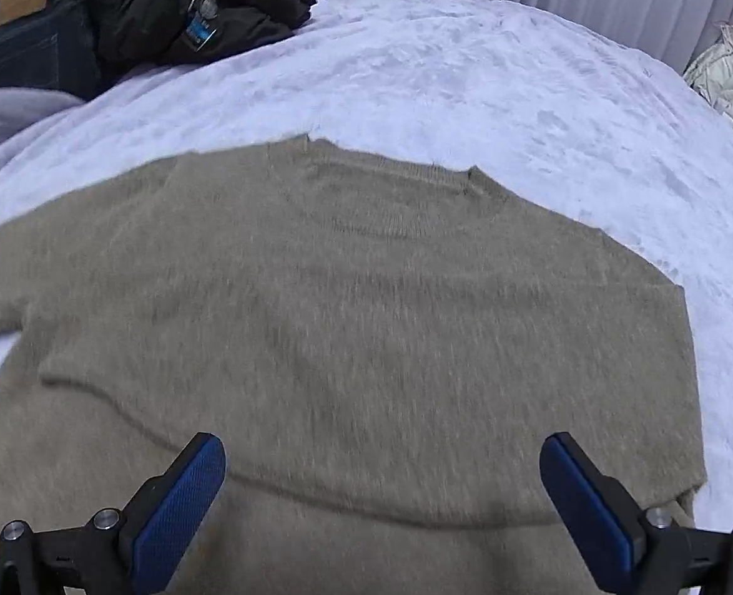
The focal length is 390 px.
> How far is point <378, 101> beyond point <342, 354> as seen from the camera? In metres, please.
0.171 metres
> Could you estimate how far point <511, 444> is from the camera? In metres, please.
0.146 metres
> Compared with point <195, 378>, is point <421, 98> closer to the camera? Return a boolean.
false
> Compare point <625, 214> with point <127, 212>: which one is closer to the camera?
point <127, 212>
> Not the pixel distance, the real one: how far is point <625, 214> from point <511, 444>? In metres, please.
0.243 metres
